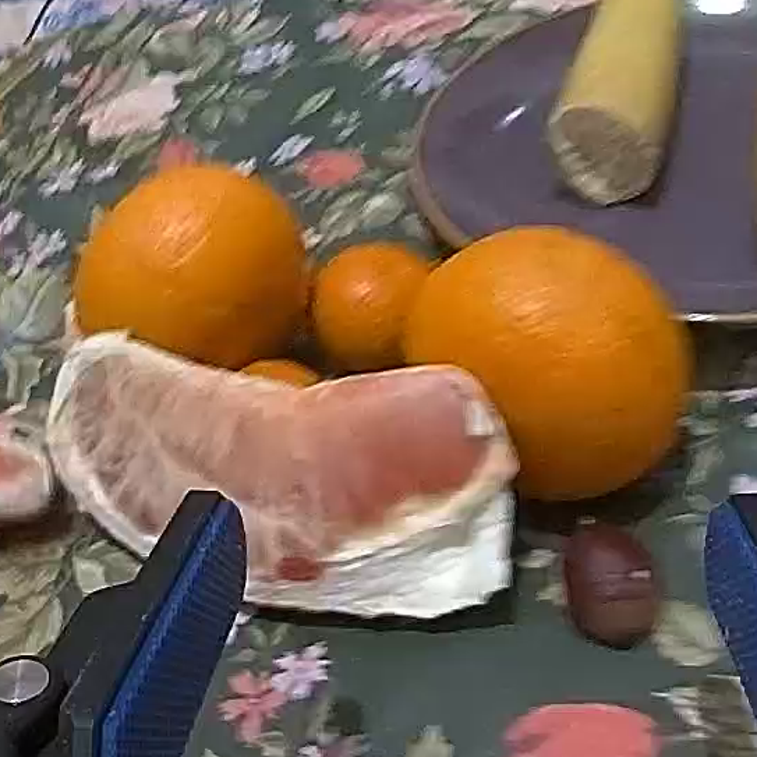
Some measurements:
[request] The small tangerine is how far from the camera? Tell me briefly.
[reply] Somewhere near 8.7 in.
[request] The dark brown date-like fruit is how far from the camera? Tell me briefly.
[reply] Somewhere near 6.6 in.
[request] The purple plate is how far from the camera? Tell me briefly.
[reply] Somewhere near 10.3 in.
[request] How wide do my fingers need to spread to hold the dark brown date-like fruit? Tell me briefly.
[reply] About 0.8 in.
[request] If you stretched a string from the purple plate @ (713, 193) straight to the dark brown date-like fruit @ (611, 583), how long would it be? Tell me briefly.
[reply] Roughly 5.4 in in a straight line.
